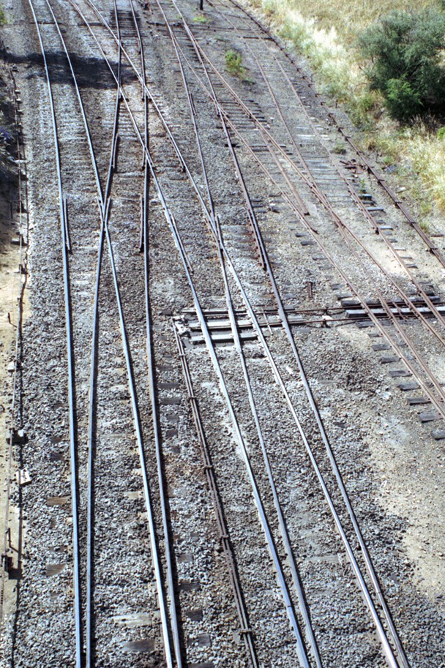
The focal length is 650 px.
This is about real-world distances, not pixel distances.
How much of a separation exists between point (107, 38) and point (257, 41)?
6.81m

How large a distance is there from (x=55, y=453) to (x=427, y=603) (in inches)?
212

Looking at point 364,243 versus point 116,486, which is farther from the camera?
point 364,243

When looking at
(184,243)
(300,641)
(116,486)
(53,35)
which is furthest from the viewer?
(53,35)

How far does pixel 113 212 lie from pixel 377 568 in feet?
32.3

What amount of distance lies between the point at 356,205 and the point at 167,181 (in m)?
4.97

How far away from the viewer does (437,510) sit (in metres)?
9.36

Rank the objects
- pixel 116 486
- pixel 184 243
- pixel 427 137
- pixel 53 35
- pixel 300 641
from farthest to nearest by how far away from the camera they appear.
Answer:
pixel 53 35 → pixel 427 137 → pixel 184 243 → pixel 116 486 → pixel 300 641

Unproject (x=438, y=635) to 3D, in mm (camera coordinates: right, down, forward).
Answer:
(2565, 3570, 7841)

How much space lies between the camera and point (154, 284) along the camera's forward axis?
1294 centimetres

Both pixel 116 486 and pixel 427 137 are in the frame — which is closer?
pixel 116 486

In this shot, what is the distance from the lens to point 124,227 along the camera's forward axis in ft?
47.6

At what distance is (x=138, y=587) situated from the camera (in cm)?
793

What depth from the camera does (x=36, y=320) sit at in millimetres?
11778

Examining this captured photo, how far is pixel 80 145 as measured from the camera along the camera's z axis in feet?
57.7

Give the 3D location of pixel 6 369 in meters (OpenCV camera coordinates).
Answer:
(-3.63, 0.60, 10.85)

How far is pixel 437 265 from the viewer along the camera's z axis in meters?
14.9

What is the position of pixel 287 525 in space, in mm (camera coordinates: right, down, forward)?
(870, 2572, 8810)

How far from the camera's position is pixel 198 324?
12.1m

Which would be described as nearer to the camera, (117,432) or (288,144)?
(117,432)

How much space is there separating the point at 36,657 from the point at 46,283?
23.6 feet

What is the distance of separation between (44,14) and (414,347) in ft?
77.0

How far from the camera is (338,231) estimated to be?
15.5m
